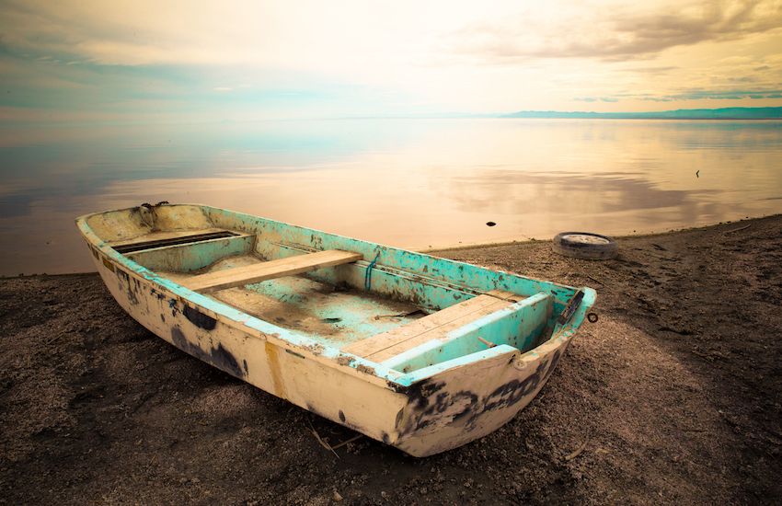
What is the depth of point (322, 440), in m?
2.81
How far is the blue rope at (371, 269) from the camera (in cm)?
443.4
